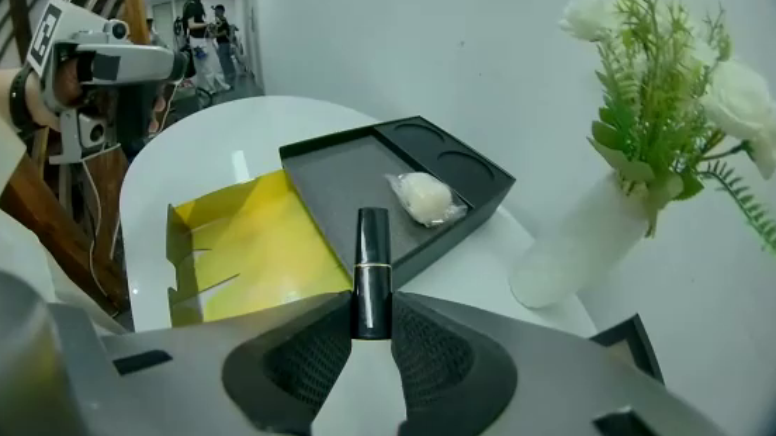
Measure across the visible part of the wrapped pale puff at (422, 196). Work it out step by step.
Real size ≈ 4.2 cm
Edge pixels: (407, 211), (441, 181)
Size in the image = √((441 − 407)² + (211 − 181)²) = 45 px
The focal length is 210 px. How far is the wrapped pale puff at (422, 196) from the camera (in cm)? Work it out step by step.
Depth = focal length × real size ÷ size in the image = 210 × 4.2 ÷ 45 = 19.6 cm
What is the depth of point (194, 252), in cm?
20.9
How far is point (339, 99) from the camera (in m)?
0.773
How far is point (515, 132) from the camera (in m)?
0.297
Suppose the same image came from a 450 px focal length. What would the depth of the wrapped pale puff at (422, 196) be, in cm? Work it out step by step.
Depth = focal length × real size ÷ size in the image = 450 × 4.2 ÷ 45 = 42.0 cm
